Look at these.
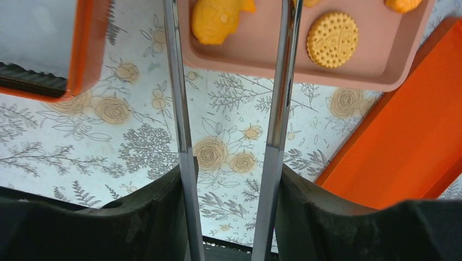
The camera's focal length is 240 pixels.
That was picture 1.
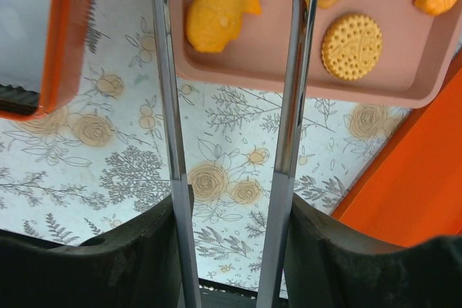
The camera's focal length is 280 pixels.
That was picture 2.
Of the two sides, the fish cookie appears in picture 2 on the right.
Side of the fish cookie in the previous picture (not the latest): right.
